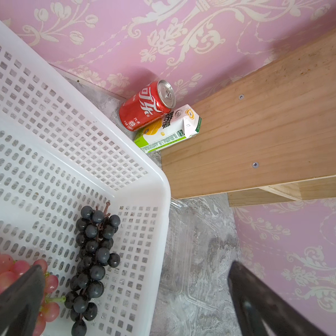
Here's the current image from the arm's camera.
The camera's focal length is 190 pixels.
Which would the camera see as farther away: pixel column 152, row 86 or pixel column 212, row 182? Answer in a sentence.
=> Pixel column 212, row 182 is further.
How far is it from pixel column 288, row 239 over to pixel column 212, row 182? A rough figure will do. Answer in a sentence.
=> My estimate is 518 mm.
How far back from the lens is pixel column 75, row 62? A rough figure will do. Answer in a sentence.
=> Its depth is about 327 mm.
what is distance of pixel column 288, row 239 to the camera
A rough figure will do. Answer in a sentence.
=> That's 744 mm.
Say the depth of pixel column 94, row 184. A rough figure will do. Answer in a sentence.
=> I'd estimate 319 mm.
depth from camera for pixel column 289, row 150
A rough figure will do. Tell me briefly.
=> Around 332 mm.
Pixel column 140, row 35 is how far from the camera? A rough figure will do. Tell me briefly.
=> 307 mm from the camera.
